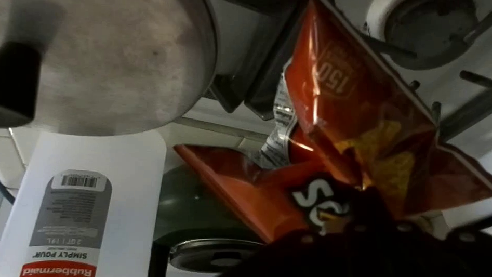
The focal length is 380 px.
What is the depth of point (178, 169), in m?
0.43
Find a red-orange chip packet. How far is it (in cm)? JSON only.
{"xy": [369, 127], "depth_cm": 15.3}
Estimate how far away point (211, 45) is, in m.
0.17
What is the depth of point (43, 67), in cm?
16.9
